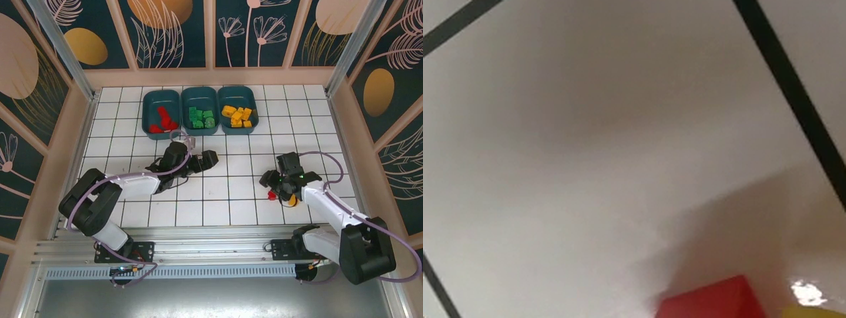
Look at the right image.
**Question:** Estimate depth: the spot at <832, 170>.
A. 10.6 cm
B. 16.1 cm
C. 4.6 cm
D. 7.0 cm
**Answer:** A

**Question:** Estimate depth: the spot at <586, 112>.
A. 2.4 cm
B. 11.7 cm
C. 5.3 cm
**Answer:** B

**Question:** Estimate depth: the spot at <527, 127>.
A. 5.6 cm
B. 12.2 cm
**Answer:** B

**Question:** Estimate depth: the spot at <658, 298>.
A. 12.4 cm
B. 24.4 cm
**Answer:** A

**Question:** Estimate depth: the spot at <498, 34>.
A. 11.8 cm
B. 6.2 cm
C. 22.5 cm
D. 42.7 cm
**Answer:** A

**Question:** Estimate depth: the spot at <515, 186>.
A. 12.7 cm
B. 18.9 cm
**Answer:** A

